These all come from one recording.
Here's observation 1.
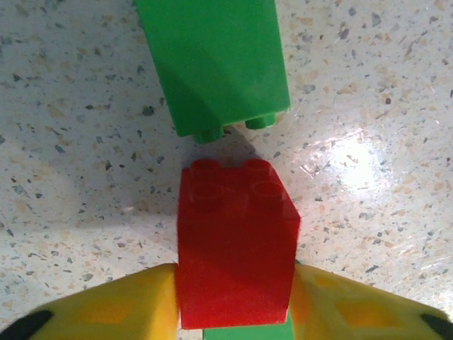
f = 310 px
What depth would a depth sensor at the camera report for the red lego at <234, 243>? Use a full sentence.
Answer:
The red lego at <234, 243> is at a depth of 3.2 in.
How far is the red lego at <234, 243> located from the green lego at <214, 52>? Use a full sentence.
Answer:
As the crow flies, the red lego at <234, 243> to the green lego at <214, 52> is 1.9 in.
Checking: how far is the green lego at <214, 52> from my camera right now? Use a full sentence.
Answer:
The estimated depth of the green lego at <214, 52> from the camera is 3.0 in.
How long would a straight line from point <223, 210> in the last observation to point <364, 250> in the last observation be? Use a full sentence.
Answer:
In the real scene, point <223, 210> in the last observation and point <364, 250> in the last observation are separated by 3.0 in, point to point.
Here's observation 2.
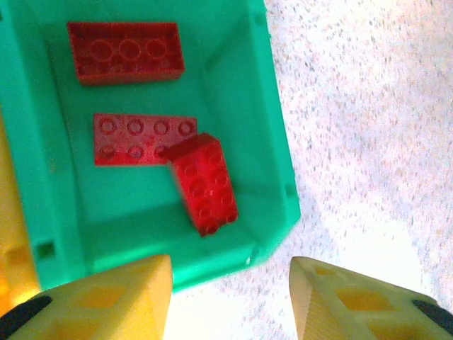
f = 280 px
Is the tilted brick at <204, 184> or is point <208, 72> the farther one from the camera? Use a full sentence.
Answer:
For the tilted brick at <204, 184> versus point <208, 72>, the deeper object is point <208, 72>.
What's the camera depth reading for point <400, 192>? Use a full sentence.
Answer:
Point <400, 192> appears at a camera distance of 11.2 in.
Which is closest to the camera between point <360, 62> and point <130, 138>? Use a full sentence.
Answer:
Checking point <360, 62> against point <130, 138>, the one with less depth is point <130, 138>.
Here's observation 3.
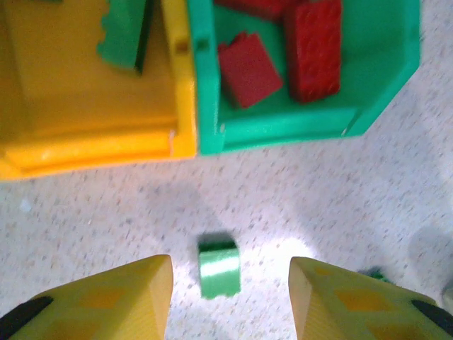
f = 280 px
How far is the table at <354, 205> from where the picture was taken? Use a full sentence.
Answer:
The table at <354, 205> sits 9.5 in from the camera.
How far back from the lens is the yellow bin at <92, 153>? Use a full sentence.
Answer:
The camera is separated from the yellow bin at <92, 153> by 6.4 in.
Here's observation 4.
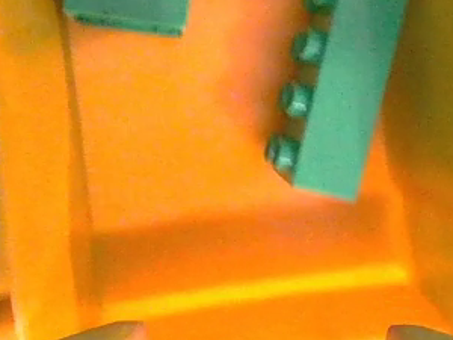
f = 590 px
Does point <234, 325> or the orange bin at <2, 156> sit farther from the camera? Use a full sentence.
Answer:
Of point <234, 325> and the orange bin at <2, 156>, the more remote from the camera is point <234, 325>.
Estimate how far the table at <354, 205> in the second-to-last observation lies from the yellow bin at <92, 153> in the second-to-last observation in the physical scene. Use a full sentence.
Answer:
The yellow bin at <92, 153> in the second-to-last observation and the table at <354, 205> in the second-to-last observation are 8.4 in apart.
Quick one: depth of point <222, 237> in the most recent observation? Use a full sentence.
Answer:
Relative to the camera, point <222, 237> in the most recent observation sits at a depth of 7.6 in.
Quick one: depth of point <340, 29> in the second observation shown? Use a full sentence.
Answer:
Point <340, 29> in the second observation shown appears at a camera distance of 10.1 in.
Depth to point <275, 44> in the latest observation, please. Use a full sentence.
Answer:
Point <275, 44> in the latest observation has a depth from the camera of 7.3 in.
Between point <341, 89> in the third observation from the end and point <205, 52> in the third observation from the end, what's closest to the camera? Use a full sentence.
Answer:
Comparing how far point <341, 89> in the third observation from the end and point <205, 52> in the third observation from the end are from the camera, the nearer is point <205, 52> in the third observation from the end.
